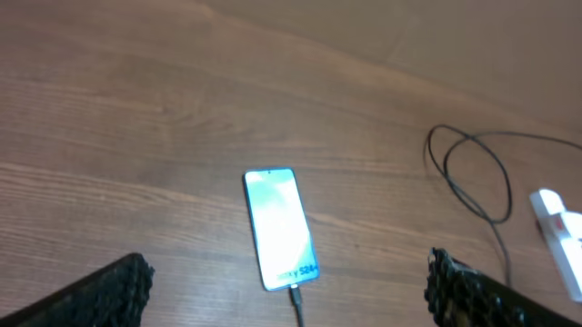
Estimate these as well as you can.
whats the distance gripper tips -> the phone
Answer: Approximately 29.4 centimeters
